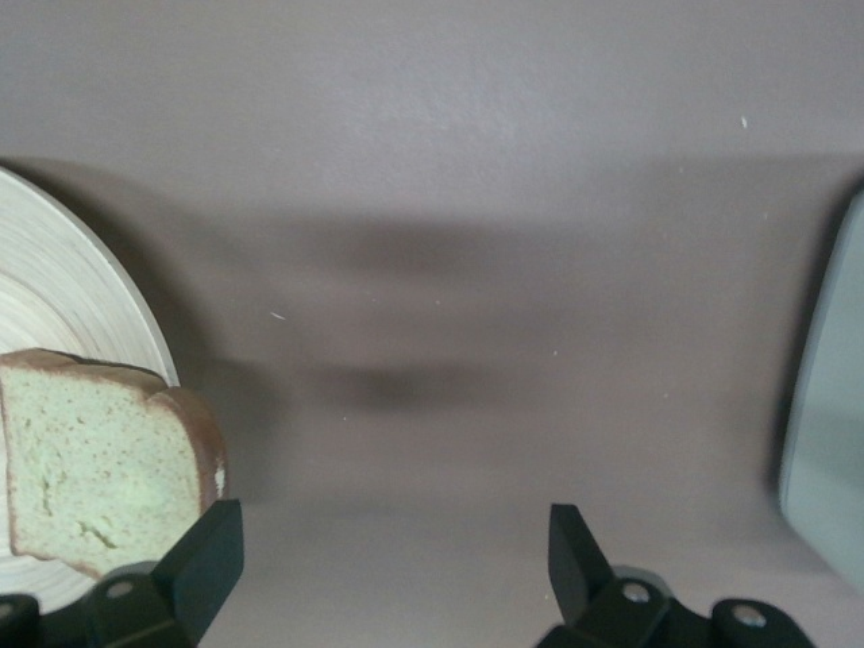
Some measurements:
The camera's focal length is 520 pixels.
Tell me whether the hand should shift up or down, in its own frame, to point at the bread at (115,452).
down
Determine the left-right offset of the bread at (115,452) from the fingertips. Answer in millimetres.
left 171
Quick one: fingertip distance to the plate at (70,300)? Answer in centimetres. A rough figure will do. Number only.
25
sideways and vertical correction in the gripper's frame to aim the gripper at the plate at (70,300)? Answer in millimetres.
left 199 and up 58
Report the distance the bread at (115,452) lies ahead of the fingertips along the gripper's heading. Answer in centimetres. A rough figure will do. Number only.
13
